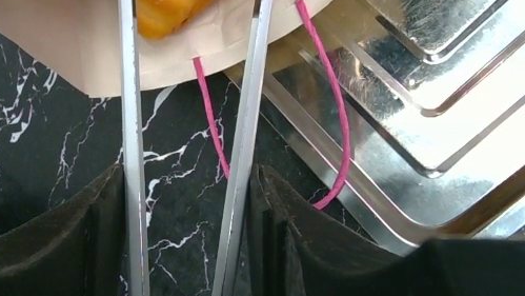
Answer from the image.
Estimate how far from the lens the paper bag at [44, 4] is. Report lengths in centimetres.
Roughly 23.9 cm from the viewpoint.
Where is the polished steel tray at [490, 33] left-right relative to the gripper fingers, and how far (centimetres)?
Roughly 15.4 cm to the right.
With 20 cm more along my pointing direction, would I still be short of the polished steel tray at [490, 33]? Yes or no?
no
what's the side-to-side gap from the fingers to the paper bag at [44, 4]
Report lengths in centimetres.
Roughly 7.9 cm to the left.
